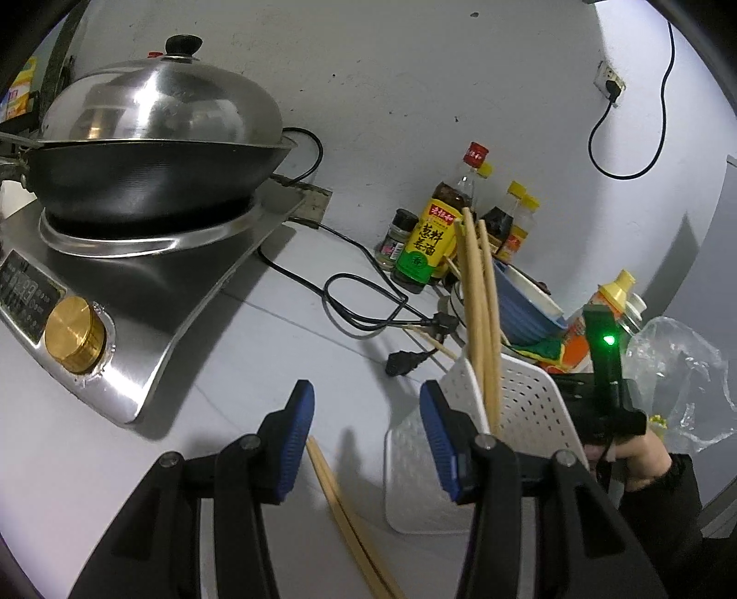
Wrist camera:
How much greater is the camera distance to the spot at (201, 138) than to the spot at (289, 470)?
=> 7.3cm
How much greater is the camera distance to the spot at (576, 416) than to the spot at (567, 513)?
=> 12.3cm
How much greater is the camera distance to the spot at (337, 171) than to the spot at (220, 191)?
=> 27.3cm
From the camera, how far is the spot at (338, 467)?
=> 19.5cm
What is the Euclidean distance between the spot at (567, 513) and the spot at (338, 467)?
=> 18.1cm
I want to know how far the spot at (289, 470) is from the spot at (201, 138).
=> 21.5cm
Quick check: how far is the spot at (337, 171) from the spot at (220, 191)?
=> 32.3cm
